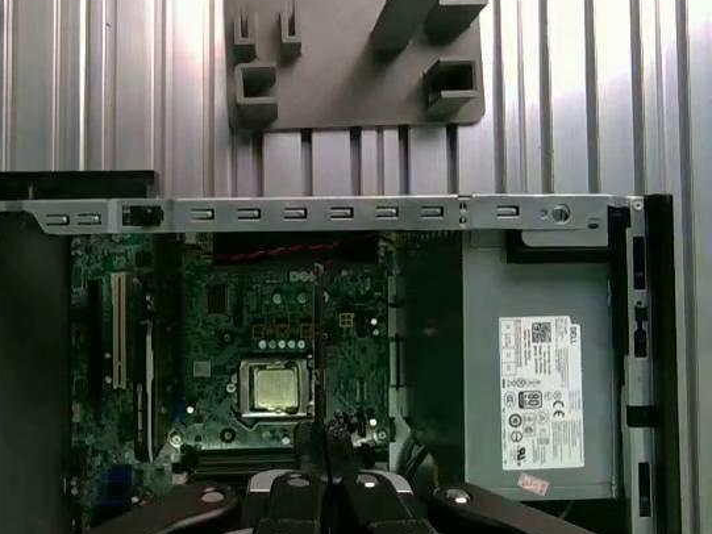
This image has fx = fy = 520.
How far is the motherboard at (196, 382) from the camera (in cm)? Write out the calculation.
Physical size: about 24.3 cm
Edges: (73, 382), (390, 382)
Size in the image = 390 - 73 = 317 px
Depth = focal length * physical size / size in the image = 520 * 24.3 / 317 = 39.9 cm
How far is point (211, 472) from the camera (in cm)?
39.0
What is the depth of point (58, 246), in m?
0.376
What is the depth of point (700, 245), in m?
0.430
